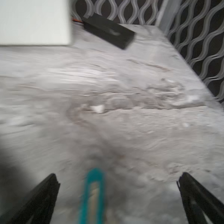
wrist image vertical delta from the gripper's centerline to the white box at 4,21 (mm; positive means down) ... -124
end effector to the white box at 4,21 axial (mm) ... 216
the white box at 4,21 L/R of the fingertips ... left
